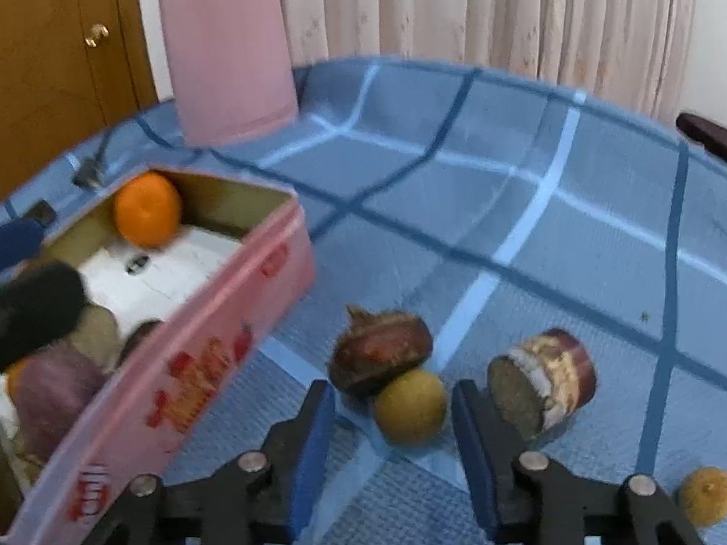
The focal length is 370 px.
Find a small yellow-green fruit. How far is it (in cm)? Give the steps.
Pixel: (409, 409)
Endpoints: (380, 429), (444, 388)
Size in the image = sqrt((444 - 380)^2 + (429 - 388)^2) = 76 px
Actual size: about 2.6 cm
Distance = focal length * actual size / size in the image = 370 * 2.6 / 76 = 12.7 cm
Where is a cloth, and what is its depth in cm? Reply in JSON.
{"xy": [497, 206], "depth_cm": 23.4}
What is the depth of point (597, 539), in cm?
9.8
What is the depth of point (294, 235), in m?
0.163
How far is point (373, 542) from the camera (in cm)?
10.5
